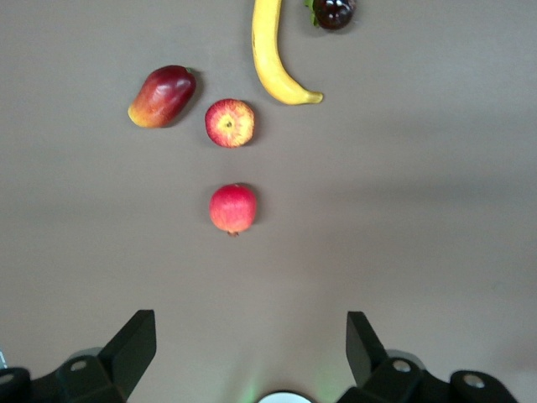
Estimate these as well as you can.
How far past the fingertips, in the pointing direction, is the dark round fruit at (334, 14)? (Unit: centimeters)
~29.6 centimeters
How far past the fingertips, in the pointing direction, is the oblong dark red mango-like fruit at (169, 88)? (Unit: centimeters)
~33.4 centimeters
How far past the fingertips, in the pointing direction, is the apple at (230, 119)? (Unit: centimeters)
~32.6 centimeters
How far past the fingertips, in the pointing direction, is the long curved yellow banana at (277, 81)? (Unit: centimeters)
~33.4 centimeters
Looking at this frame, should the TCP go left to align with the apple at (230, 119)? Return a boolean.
True
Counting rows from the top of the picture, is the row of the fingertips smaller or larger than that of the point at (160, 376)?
Smaller
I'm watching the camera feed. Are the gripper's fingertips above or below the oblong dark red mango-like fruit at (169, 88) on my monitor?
Below
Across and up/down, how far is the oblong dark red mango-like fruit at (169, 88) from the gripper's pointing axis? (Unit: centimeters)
Left: 14.1 centimeters / up: 20.6 centimeters
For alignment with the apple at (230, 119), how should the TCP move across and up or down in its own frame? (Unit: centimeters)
Left: 5.0 centimeters / up: 15.9 centimeters
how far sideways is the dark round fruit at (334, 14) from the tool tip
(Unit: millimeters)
Right: 95 millimeters
